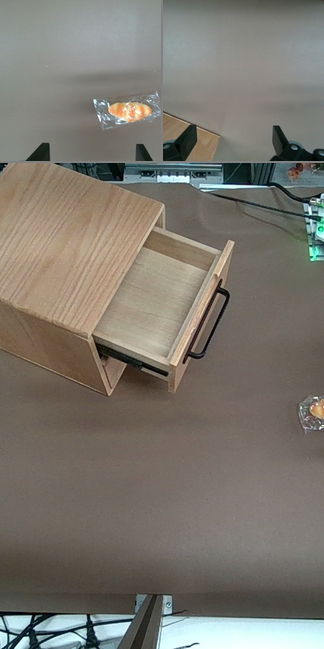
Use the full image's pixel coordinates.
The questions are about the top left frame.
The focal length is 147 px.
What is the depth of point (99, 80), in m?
0.45
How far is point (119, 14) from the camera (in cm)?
40.3
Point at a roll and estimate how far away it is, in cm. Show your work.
Pixel: (128, 111)
Edges: (109, 113), (151, 110)
Apparent size = √((151 - 109)² + (113 - 110)²) = 42 px
Physical size ≈ 13.0 cm
Distance from the camera = focal length × physical size / apparent size = 147 × 13.0 / 42 = 45.5 cm
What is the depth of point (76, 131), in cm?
50.0
